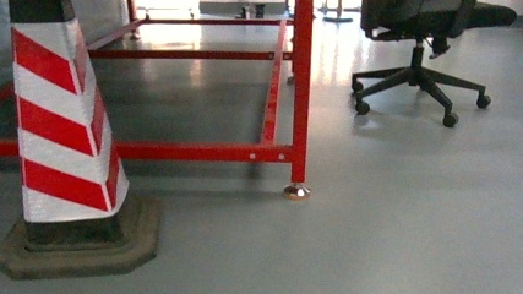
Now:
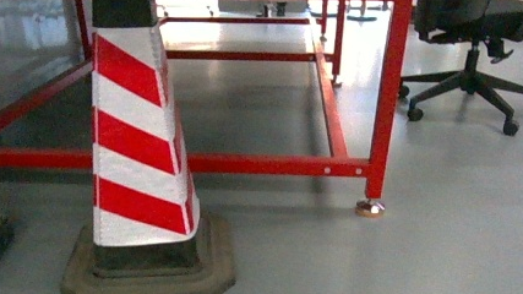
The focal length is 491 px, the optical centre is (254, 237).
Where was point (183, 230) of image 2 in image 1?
[104, 208]
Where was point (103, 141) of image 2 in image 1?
[26, 125]
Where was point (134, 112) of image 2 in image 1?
[51, 98]
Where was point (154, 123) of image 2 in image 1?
[72, 108]
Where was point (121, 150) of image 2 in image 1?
[43, 133]
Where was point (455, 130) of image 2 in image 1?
[398, 122]
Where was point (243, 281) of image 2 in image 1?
[163, 254]
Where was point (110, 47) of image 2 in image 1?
[26, 40]
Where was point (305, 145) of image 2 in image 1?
[251, 136]
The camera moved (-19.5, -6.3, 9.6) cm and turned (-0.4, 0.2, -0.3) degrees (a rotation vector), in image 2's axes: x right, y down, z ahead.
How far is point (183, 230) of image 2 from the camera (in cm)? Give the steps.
Match in image 1: (104, 208)
Lens distortion: small
With the camera's turn undone = (104, 208) rotated by (0.4, -0.2, 0.3) degrees = (102, 204)
Disparity in x = 102 - 183 = -81 px
Pixels from centre = 102 - 254 = -152 px
Depth = (focal length * move right - pixels from centre * move ahead) / disparity = (491 * (-19.5) - (-152) * 9.6) / (-81) = (-9574.5 - (-1459.2)) / (-81) = -8115.3 / (-81) = 100.2 cm
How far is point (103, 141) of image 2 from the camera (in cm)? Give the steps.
Match in image 1: (26, 125)
Lens distortion: small
With the camera's turn undone = (26, 125) rotated by (0.4, -0.2, 0.3) degrees = (24, 120)
Disparity in x = 24 - 103 = -79 px
Pixels from centre = 24 - 254 = -230 px
Depth = (focal length * move right - pixels from centre * move ahead) / disparity = (491 * (-19.5) - (-230) * 9.6) / (-79) = (-9574.5 - (-2208)) / (-79) = -7366.5 / (-79) = 93.2 cm
